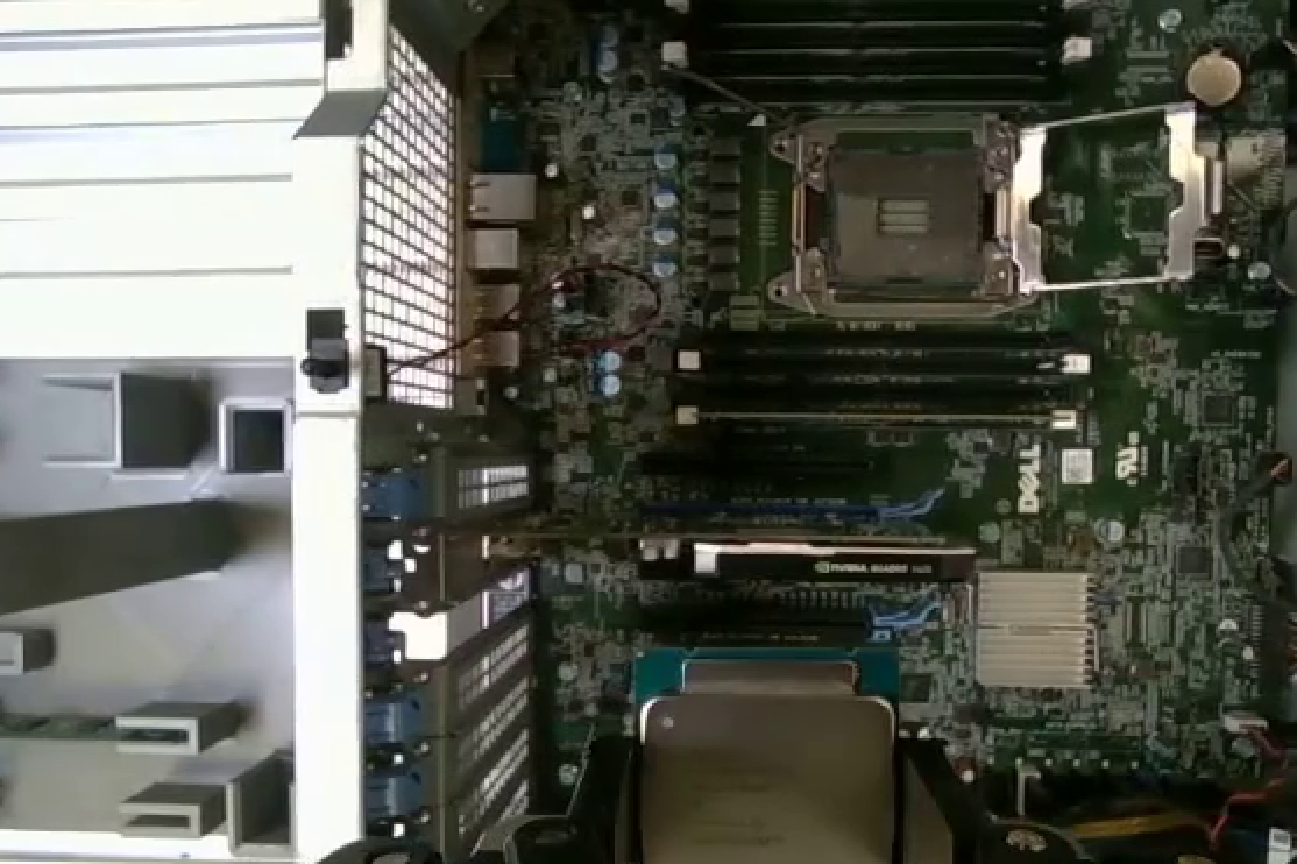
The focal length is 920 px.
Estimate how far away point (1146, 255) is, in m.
0.351
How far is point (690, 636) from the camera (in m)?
0.360
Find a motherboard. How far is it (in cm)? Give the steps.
Pixel: (888, 352)
Opposite edges: (485, 393), (1275, 381)
Span in the image = √((1275 - 485)² + (393 - 381)²) = 790 px
Physical span ≈ 30.4 cm
Distance = focal length × physical span / span in the image = 920 × 30.4 / 790 = 35.4 cm
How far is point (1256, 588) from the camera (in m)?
0.348
